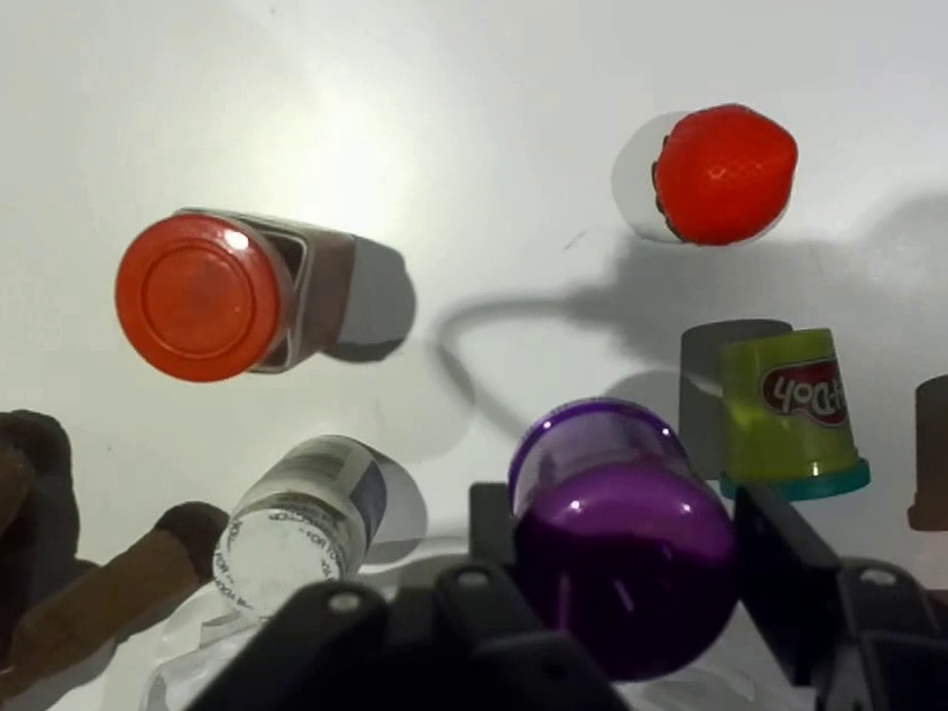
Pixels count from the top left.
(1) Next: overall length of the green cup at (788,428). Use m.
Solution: 0.056 metres
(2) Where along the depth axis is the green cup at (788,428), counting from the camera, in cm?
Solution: 28.2 centimetres
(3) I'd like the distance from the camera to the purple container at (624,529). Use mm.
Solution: 155 millimetres
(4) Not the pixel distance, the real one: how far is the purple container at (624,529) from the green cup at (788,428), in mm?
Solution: 150 millimetres
